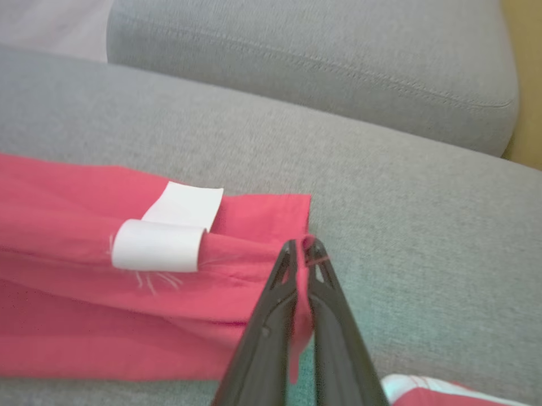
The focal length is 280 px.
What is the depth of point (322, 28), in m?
0.312
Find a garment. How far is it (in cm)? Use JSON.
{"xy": [48, 314], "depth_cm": 10.8}
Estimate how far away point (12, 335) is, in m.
0.104
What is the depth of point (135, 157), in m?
0.168
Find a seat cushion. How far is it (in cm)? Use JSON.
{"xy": [400, 64], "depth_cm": 30.8}
